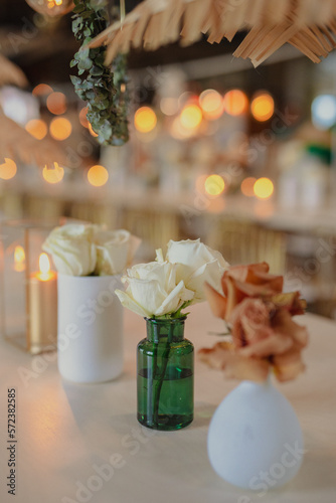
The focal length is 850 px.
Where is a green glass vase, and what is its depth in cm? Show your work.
Pixel: (165, 375)
Edge pixels: (165, 319), (165, 429)
Span in the image = 429 − 319 = 110 px
True span ≈ 10.2 cm
Depth = focal length × true span ÷ span in the image = 850 × 10.2 ÷ 110 = 78.8 cm
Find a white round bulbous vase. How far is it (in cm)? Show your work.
Pixel: (256, 438)
Edge pixels: (249, 381), (261, 494)
Span in the image = √((261 − 249)² + (494 − 381)²) = 114 px
True span ≈ 9.3 cm
Depth = focal length × true span ÷ span in the image = 850 × 9.3 ÷ 114 = 69.3 cm
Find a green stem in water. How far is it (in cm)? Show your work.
Pixel: (161, 374)
Edge pixels: (156, 424), (170, 325)
Span in the image = √((170 − 156)² + (424 − 325)²) = 100 px
True span ≈ 9.2 cm
Depth = focal length × true span ÷ span in the image = 850 × 9.2 ÷ 100 = 78.2 cm
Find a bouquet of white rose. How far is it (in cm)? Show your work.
Pixel: (168, 328)
Edge pixels: (158, 429), (178, 241)
Span in the image = √((178 − 158)² + (429 − 241)²) = 189 px
True span ≈ 17.4 cm
Depth = focal length × true span ÷ span in the image = 850 × 17.4 ÷ 189 = 78.3 cm
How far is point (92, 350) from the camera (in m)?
0.90
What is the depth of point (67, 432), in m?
0.80
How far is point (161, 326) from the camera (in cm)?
78.2
